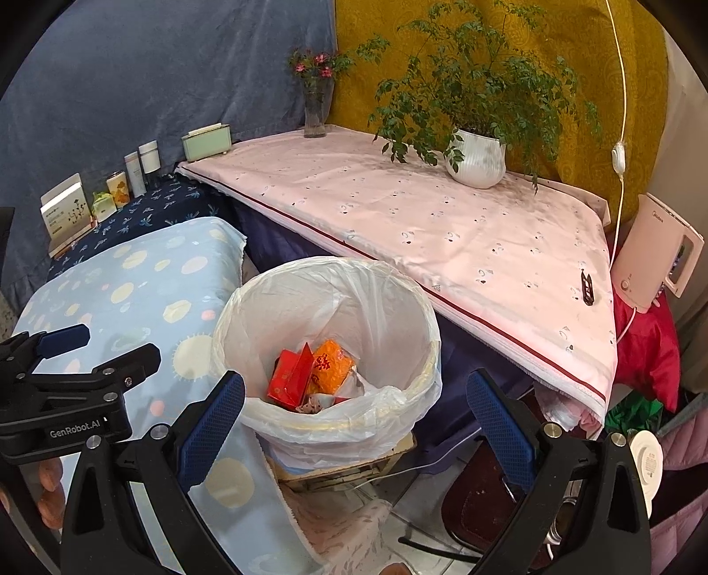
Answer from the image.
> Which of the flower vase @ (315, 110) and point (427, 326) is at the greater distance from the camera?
the flower vase @ (315, 110)
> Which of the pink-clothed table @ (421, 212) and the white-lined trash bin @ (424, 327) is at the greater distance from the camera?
the pink-clothed table
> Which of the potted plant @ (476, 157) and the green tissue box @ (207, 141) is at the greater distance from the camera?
the green tissue box
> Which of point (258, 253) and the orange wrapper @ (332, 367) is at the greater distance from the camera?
point (258, 253)
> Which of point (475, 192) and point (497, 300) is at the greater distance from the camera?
point (475, 192)
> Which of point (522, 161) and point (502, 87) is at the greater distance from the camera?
point (522, 161)
